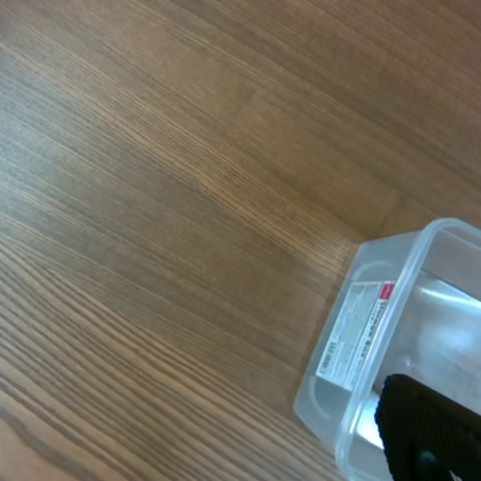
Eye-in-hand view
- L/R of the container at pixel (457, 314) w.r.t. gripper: right
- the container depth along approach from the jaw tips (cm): 25.0
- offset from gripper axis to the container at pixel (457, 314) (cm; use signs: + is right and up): [25.3, -15.8]
